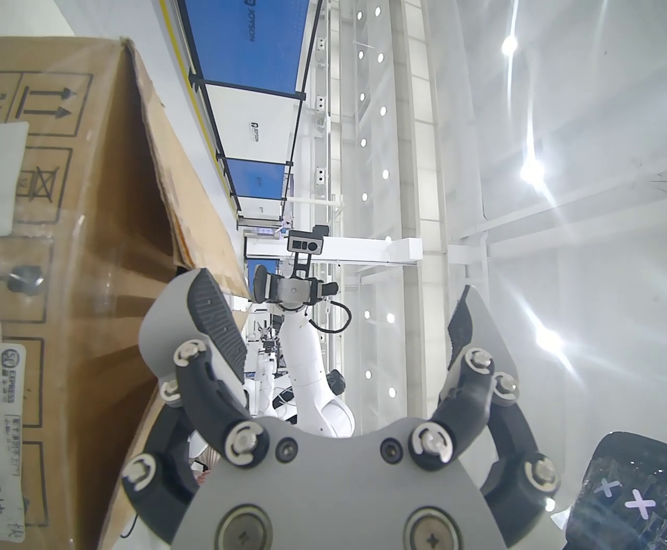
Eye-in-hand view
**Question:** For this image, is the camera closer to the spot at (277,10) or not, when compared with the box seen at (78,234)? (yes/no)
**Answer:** no

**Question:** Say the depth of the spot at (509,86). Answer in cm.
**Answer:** The camera is 375.8 centimetres from the spot at (509,86).

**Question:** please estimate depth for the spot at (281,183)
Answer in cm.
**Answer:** That's 429.2 centimetres.

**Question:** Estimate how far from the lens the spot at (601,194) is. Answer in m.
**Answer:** It's roughly 2.790 metres from the lens.

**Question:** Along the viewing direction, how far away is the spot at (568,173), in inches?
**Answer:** Estimated at 123.3 inches.

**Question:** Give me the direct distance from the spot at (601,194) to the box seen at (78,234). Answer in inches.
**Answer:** 171.5 inches or so.

